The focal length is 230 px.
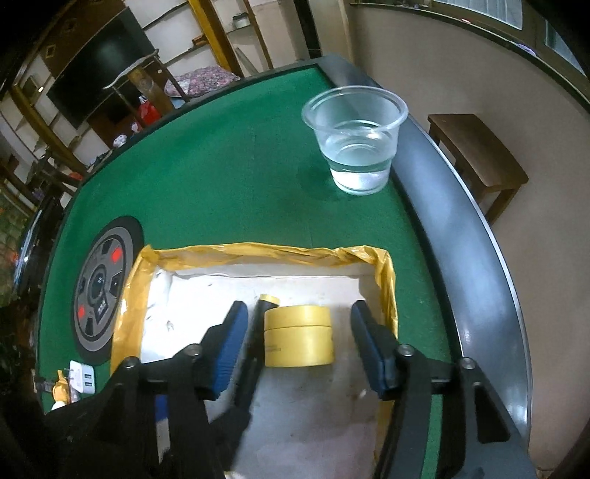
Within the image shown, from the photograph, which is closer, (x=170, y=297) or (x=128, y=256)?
(x=170, y=297)

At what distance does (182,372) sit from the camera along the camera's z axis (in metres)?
0.062

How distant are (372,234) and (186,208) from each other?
0.674 feet

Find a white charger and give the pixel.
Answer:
[83, 379]

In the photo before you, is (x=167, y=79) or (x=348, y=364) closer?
(x=348, y=364)

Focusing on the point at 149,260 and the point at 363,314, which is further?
the point at 149,260

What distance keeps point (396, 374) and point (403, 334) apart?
0.078 meters

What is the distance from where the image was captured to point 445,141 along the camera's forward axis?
0.558 meters

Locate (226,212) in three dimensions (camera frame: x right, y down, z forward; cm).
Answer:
(-7.0, -4.1, 22.2)

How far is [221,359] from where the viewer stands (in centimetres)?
7.4

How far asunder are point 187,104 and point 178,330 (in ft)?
1.666

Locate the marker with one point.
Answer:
(263, 313)

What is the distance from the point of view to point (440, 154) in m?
0.185

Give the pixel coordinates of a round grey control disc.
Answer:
[101,285]

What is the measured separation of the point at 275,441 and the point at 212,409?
0.177 ft

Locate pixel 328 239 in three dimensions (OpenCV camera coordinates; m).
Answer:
(0.025, -0.010, 0.181)

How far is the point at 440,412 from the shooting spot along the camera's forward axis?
0.102m

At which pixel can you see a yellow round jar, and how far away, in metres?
[298, 340], 0.097 metres

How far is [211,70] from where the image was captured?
47.63 inches

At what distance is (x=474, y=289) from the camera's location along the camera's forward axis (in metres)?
0.126

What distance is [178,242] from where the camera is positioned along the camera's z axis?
8.79 inches
